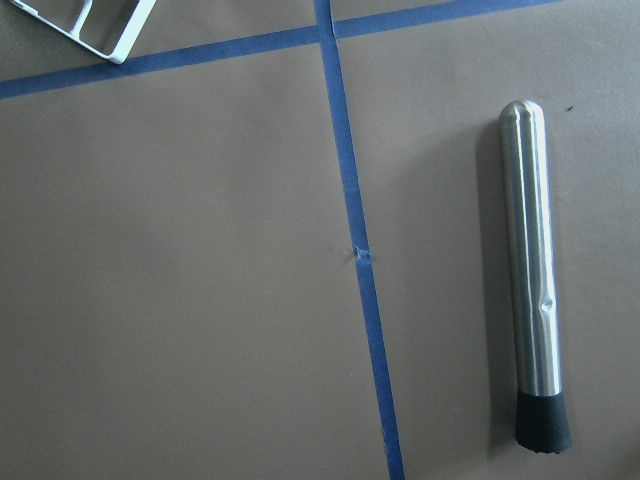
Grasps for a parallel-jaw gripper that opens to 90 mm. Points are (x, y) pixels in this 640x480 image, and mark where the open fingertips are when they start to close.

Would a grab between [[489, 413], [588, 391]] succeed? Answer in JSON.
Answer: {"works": false, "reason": "off_balance"}

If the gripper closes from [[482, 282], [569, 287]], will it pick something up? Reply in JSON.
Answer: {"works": true}

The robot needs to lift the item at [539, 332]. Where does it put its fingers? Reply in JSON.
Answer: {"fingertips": [[489, 280], [563, 273]]}

